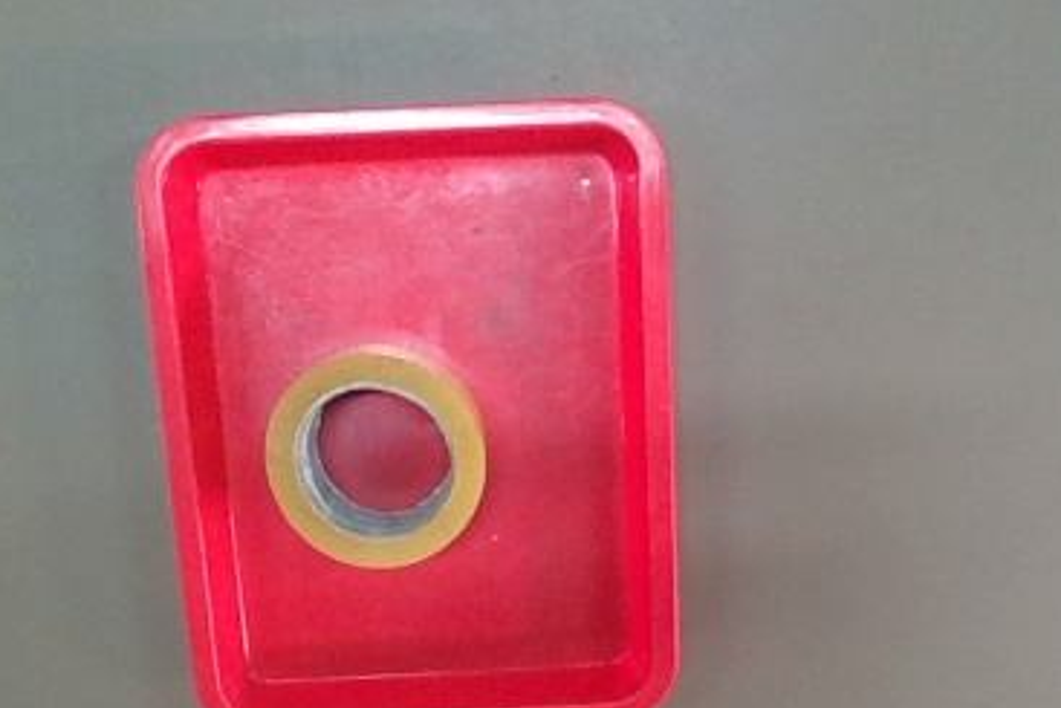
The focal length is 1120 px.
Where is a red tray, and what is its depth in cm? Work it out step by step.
Location: (544, 345)
Endpoints: (162, 434), (676, 410)
Apparent span = √((676 - 162)² + (434 - 410)²) = 515 px
Real span ≈ 26.8 cm
Depth = focal length × real span / apparent span = 1120 × 26.8 / 515 = 58.3 cm
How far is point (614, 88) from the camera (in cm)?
57.7
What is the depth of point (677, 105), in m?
0.580
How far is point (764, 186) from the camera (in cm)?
58.9
